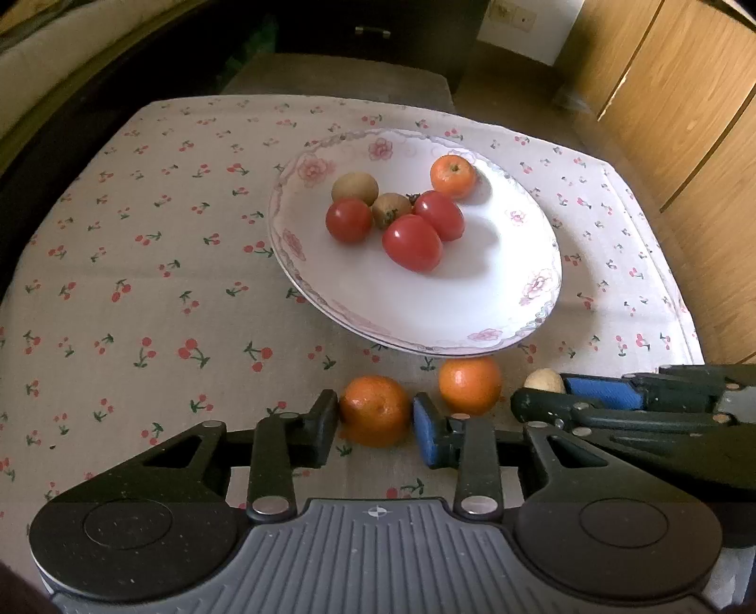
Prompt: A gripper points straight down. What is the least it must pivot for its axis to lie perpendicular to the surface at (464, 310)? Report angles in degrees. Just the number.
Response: 10

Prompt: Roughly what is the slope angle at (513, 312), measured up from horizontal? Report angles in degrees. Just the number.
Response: 50

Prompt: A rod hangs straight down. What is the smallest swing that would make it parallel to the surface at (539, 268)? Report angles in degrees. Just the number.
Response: 40

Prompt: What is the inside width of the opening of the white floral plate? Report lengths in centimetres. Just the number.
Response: 17.7

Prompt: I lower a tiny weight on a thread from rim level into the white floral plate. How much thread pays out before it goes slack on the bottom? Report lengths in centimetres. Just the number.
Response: 3.0

